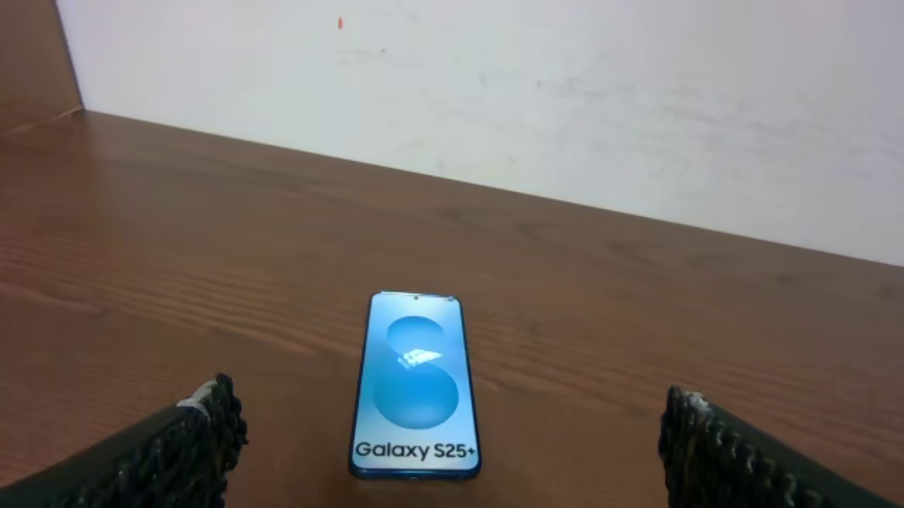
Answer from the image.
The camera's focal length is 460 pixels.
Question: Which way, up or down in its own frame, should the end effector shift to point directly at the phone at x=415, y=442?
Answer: Down

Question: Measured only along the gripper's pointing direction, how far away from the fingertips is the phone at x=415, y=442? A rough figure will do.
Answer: About 12 centimeters

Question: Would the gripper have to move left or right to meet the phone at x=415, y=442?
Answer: Left

